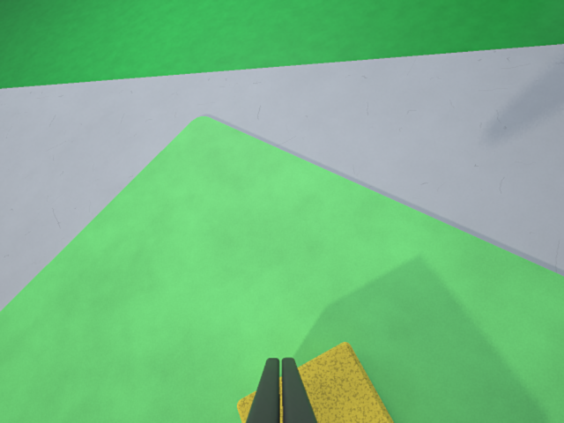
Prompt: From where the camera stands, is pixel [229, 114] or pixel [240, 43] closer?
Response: pixel [229, 114]

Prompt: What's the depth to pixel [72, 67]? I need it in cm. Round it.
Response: around 210 cm

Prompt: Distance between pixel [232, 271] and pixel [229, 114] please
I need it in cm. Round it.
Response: around 17 cm

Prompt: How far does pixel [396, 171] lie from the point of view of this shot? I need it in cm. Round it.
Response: around 30 cm

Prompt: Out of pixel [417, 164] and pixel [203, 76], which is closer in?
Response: pixel [417, 164]

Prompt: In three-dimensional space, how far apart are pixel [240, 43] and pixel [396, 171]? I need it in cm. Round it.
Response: around 168 cm

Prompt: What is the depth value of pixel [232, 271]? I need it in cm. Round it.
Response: around 29 cm

